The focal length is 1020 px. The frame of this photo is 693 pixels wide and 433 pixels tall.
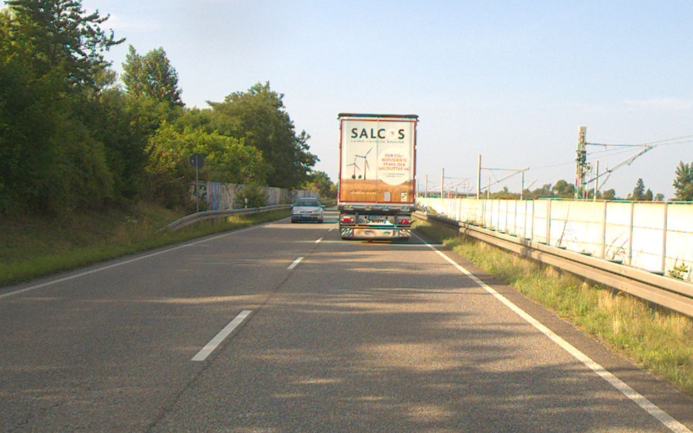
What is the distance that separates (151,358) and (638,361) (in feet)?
15.1

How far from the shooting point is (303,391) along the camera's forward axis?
8.20 meters

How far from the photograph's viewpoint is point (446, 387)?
832 centimetres

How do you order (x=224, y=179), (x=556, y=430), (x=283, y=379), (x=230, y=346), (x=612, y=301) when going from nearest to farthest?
(x=556, y=430), (x=283, y=379), (x=230, y=346), (x=612, y=301), (x=224, y=179)

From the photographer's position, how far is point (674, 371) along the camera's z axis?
8725 millimetres

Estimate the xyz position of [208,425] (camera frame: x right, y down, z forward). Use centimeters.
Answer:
(-92, 134, 694)

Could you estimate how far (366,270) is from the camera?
21.4 m

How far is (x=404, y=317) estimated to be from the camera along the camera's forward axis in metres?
13.0

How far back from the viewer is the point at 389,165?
32351 mm

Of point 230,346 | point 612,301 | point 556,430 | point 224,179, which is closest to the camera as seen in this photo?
point 556,430

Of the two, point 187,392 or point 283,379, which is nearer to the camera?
point 187,392

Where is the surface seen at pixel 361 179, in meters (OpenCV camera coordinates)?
(0.50, -1.12, 32.34)

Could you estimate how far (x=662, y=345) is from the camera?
10203 millimetres

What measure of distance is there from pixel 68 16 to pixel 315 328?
30.8 m

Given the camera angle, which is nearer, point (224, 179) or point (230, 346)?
point (230, 346)

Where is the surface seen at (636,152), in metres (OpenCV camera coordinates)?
(16.28, -3.43, 56.26)

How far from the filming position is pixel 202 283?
17876 mm

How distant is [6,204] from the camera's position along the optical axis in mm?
28911

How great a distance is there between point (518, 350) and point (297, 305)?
478 cm

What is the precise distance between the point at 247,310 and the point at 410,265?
378 inches

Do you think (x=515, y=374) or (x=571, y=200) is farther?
(x=571, y=200)

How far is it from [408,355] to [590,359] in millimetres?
1769

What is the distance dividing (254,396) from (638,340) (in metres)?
4.36
